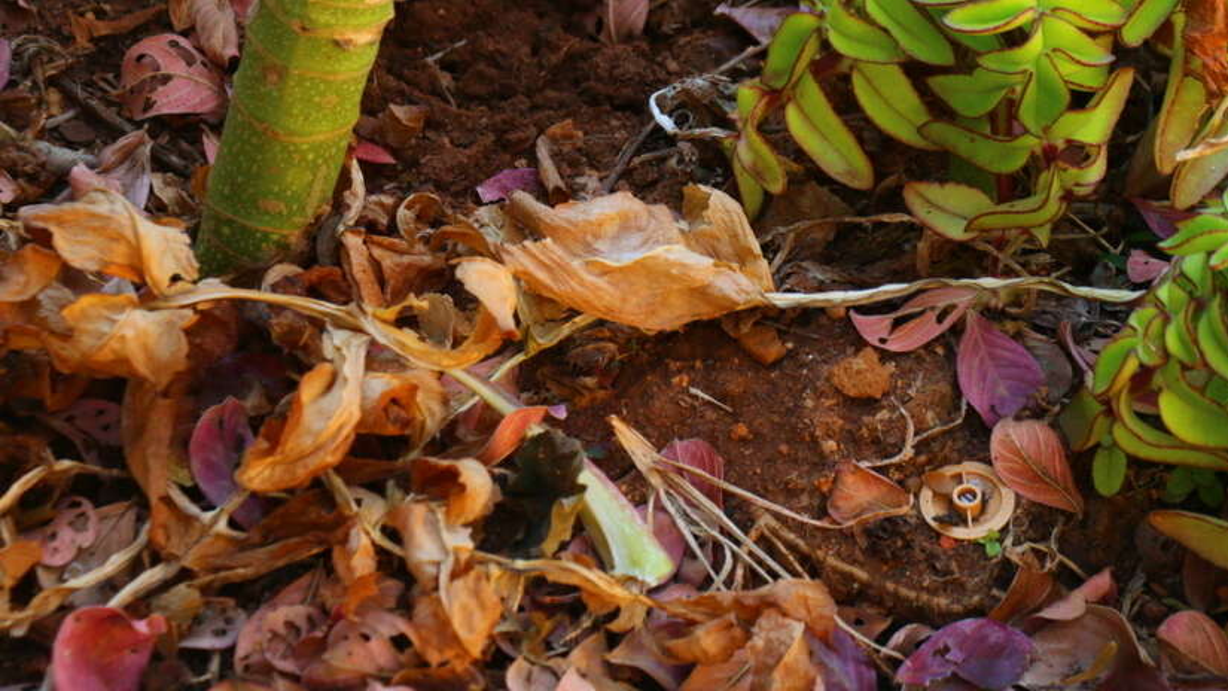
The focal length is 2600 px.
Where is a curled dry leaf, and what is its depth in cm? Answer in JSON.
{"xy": [642, 258], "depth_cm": 72.2}
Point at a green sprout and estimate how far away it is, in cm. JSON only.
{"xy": [995, 26], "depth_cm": 70.9}
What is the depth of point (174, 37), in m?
0.799
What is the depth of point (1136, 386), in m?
0.711
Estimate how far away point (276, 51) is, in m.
0.697
